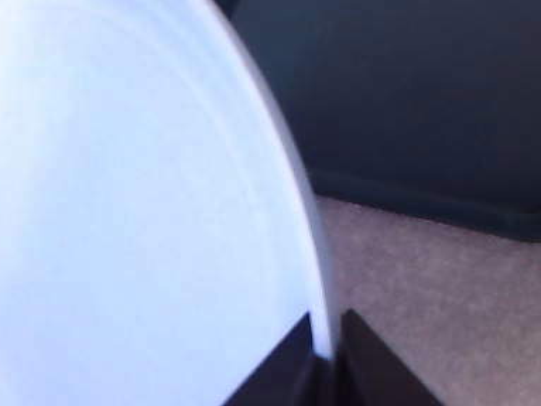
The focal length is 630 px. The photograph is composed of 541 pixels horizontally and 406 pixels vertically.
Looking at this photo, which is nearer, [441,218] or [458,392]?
[458,392]

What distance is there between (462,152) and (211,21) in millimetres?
248

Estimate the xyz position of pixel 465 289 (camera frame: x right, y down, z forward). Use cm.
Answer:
(9.4, 4.2, 30.1)

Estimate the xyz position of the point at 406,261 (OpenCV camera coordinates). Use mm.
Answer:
(68, 29, 317)

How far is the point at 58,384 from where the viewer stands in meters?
0.175

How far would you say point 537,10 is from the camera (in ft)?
1.079

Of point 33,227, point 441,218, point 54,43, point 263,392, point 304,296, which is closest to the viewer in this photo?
point 263,392

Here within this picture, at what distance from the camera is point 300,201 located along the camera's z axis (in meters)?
0.093

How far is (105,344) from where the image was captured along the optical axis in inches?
6.49

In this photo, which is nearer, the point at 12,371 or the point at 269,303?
the point at 269,303

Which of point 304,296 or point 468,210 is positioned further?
point 468,210

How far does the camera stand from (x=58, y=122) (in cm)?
16.1

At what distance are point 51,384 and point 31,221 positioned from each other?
43 millimetres

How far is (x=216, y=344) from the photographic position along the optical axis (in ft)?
0.468

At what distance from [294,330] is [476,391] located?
0.666 ft

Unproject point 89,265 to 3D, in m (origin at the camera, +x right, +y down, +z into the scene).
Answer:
(-0.045, 0.015, 0.164)

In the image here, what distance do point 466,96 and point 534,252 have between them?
0.295ft

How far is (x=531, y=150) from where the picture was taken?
1.005 feet

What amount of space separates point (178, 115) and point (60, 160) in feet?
0.141

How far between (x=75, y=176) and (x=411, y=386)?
0.104 metres

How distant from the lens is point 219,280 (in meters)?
0.141

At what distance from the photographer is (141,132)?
145mm

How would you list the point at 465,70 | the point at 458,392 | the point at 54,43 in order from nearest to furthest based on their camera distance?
the point at 54,43 → the point at 458,392 → the point at 465,70
